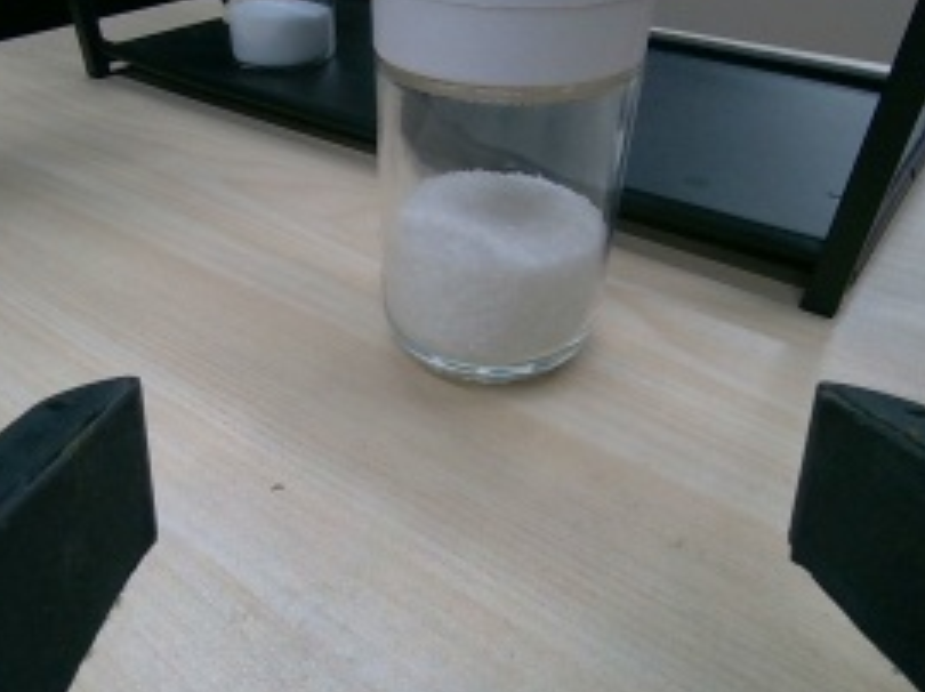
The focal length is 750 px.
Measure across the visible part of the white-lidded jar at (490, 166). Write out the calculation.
True size ≈ 5.5 cm
Endpoints: (381, 166), (621, 166)
Size in pixels = 621 - 381 = 240 px
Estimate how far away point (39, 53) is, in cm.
45.9
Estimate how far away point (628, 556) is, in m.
0.16
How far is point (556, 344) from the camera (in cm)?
19.2
